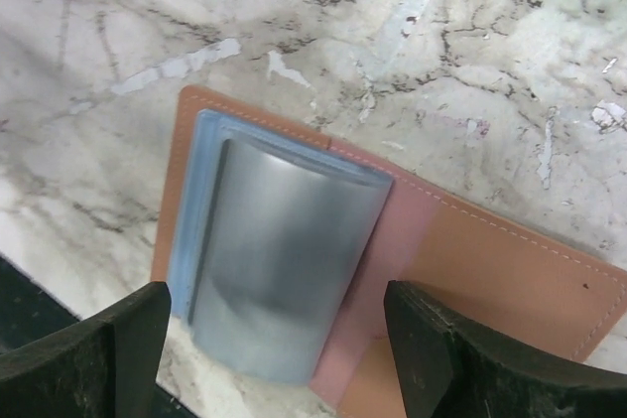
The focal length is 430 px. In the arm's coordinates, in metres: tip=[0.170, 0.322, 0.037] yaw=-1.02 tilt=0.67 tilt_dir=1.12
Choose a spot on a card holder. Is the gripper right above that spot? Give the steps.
Card holder: pixel (556, 299)
Spot straight below the gripper: (283, 284)
Offset right in the picture ≈ 0.086 m
Offset up in the picture ≈ 0.003 m
Picture right, in the arm's axes = (cos(yaw), sin(yaw)) = (cos(-1.02), sin(-1.02)) = (0.523, -0.852)
Picture up, in the arm's axes = (-sin(yaw), cos(yaw)) = (0.852, 0.523)
Move = offset right × picture right + offset up × picture up = 0.086 × (0.523, -0.852) + 0.003 × (0.852, 0.523) = (0.048, -0.072) m
Target = tip + move = (0.170, 0.322) + (0.048, -0.072) = (0.218, 0.250) m
Length of the move = √(0.048² + (-0.072)²) = 0.087 m
Lined up (within 0.02 m)? 0.087 ≥ 0.02, so no
